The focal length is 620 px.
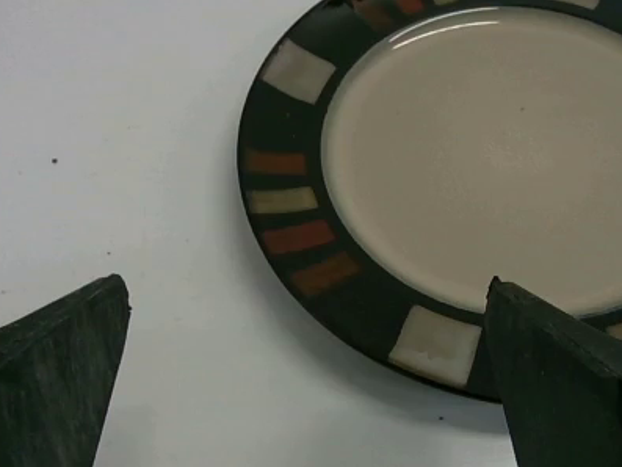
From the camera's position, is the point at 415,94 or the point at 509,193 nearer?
the point at 509,193

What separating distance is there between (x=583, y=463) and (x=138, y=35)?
30.3 centimetres

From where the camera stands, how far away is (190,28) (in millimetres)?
323

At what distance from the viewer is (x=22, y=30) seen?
340 mm

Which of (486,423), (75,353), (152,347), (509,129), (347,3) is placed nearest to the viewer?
(75,353)

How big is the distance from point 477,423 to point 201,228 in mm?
132

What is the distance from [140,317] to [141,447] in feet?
0.16

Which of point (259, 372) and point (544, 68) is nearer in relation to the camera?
point (259, 372)

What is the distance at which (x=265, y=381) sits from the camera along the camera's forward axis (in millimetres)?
221

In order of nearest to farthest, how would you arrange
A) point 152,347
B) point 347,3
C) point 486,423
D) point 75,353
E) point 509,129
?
point 75,353, point 486,423, point 152,347, point 509,129, point 347,3

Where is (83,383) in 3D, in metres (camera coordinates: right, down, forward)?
(-0.046, 0.030, 0.126)

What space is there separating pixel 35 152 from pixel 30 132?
0.01m

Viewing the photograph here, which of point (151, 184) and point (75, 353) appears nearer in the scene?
point (75, 353)

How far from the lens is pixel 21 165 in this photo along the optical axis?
28.9 cm

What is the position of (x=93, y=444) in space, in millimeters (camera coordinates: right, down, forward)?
(-46, 45, 132)

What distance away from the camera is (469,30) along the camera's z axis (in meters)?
0.29

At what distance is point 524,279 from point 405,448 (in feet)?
0.25

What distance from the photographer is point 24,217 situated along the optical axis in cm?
27.3

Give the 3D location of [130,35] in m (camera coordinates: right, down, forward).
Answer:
(-0.096, -0.106, 0.327)

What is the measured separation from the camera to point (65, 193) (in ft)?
0.91

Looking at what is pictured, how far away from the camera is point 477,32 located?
0.29 metres

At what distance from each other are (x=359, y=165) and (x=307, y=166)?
2.5 cm

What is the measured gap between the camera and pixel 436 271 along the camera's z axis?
23.1 cm
